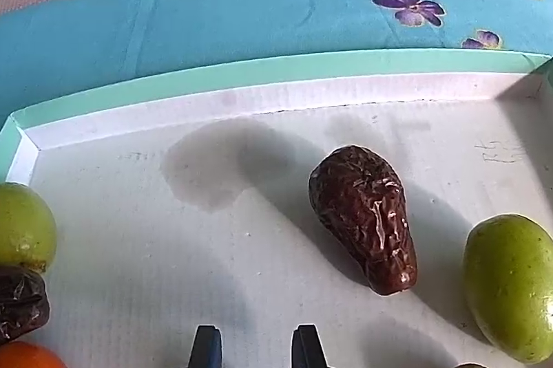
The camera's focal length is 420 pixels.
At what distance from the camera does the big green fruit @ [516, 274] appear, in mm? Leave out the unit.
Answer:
112
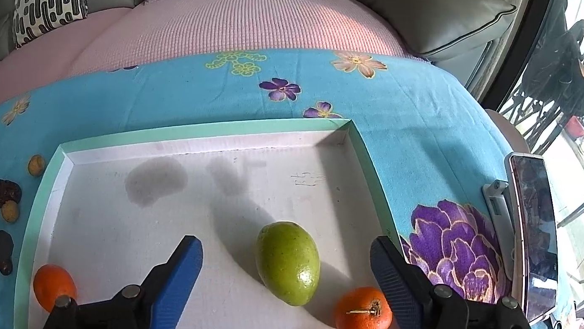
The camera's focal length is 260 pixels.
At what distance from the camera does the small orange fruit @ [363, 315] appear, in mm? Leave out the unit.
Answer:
121
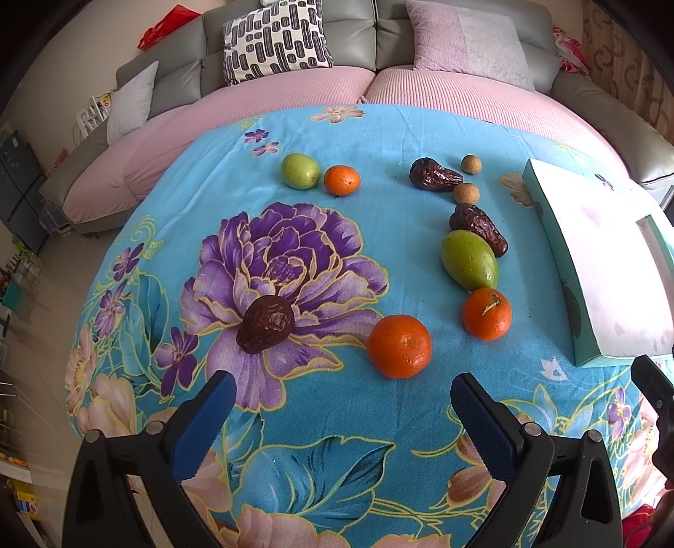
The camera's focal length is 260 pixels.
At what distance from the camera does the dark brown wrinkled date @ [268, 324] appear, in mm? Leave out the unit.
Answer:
155
